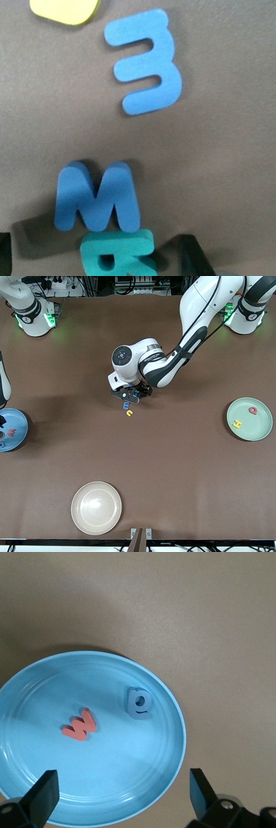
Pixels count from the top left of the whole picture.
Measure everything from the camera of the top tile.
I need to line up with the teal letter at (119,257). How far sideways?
1.3 centimeters to the right

